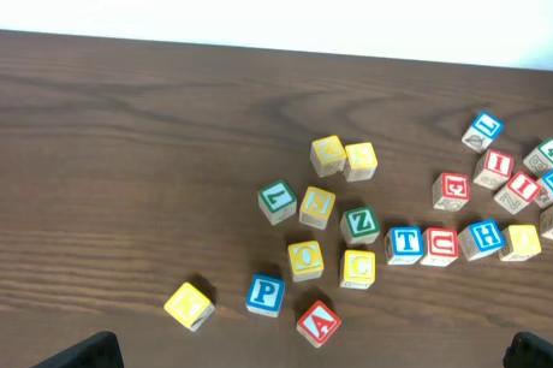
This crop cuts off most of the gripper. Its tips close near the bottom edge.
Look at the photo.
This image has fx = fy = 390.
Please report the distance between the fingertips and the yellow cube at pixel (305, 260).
about 27.8 cm
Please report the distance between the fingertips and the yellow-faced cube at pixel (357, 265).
about 28.4 cm
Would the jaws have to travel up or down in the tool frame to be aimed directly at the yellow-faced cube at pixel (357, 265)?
down
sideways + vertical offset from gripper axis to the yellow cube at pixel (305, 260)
0.4 cm to the left / 12.9 cm down
